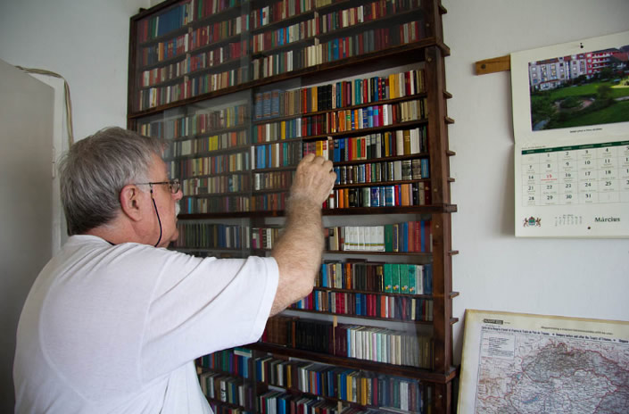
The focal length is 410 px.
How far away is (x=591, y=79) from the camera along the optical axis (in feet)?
5.81

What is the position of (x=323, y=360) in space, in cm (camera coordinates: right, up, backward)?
(5, -82, -219)

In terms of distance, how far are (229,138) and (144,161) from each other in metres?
1.47

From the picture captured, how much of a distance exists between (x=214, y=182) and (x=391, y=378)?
1607 millimetres

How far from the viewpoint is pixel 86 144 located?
1171 millimetres

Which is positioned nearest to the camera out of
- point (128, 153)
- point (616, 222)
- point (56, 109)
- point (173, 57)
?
point (128, 153)

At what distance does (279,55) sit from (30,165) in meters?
1.49

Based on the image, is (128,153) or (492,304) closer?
(128,153)

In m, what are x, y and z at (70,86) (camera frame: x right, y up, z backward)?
(-1.60, 0.79, -2.67)

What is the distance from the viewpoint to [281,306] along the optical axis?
3.26 feet

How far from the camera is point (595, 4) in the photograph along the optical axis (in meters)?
1.80

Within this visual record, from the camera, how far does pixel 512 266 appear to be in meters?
1.93

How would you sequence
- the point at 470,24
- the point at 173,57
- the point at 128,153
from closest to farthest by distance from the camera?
the point at 128,153
the point at 470,24
the point at 173,57

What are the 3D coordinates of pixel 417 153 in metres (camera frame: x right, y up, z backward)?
(0.50, 0.26, -1.99)

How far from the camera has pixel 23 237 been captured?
2078 mm

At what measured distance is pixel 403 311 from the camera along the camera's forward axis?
2.02 metres

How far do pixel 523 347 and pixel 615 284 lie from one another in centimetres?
47

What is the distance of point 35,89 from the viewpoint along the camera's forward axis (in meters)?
2.22

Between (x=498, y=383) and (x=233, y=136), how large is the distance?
1.99 metres

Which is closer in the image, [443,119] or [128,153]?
[128,153]

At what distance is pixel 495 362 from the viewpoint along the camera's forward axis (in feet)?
6.12

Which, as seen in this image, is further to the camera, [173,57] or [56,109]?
[173,57]

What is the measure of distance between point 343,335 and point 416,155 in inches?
40.0
